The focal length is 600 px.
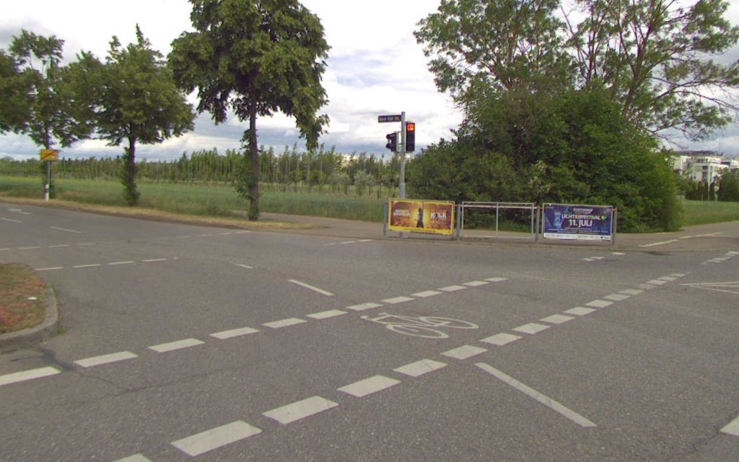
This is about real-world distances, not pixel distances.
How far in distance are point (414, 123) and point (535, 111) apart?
9.44m

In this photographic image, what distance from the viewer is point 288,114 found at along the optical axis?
22767 millimetres

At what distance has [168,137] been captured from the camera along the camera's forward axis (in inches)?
1247

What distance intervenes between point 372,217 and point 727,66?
1564cm

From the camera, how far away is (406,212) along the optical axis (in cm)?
1707

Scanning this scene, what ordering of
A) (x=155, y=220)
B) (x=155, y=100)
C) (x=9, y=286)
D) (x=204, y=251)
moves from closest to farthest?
1. (x=9, y=286)
2. (x=204, y=251)
3. (x=155, y=220)
4. (x=155, y=100)

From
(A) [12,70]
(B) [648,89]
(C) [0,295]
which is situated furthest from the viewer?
(A) [12,70]

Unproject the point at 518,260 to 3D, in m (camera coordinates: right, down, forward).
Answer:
(3.07, 0.57, 12.83)

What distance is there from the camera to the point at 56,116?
125ft

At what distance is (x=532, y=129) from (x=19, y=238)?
18.0 metres

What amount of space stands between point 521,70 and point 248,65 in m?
13.5

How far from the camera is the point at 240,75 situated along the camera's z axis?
935 inches

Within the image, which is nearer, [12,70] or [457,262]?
[457,262]

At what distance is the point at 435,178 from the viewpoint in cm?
2391

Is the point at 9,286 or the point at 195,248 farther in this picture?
the point at 195,248

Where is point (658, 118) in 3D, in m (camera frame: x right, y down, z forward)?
(14.45, -5.45, 31.06)

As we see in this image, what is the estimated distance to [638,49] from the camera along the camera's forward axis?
31.5 m

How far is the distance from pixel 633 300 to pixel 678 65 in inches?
822

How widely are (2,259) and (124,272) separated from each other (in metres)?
3.49

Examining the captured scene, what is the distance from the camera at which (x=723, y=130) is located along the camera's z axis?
95.3 feet

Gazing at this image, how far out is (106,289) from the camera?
8.52 m

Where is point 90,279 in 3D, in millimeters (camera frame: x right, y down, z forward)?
(-4445, 748, 9350)

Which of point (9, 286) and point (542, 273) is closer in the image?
point (9, 286)
